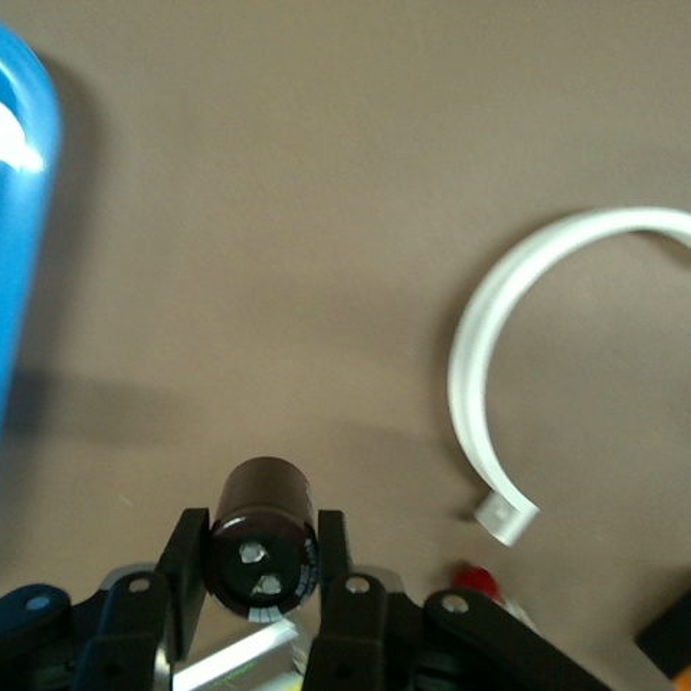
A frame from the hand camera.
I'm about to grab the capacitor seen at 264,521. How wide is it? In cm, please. 2.8 cm
